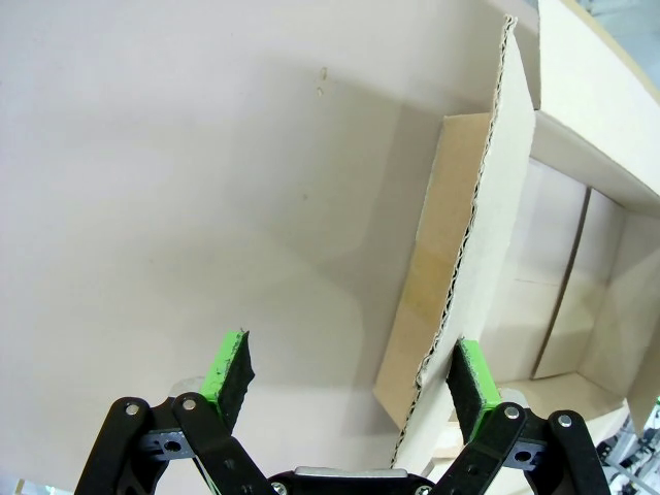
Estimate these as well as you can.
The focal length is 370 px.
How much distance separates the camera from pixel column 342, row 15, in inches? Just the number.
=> 9.6
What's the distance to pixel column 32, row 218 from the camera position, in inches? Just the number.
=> 8.2
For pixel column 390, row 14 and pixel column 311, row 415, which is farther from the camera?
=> pixel column 311, row 415
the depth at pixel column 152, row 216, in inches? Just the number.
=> 9.4
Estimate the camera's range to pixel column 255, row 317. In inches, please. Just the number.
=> 11.0
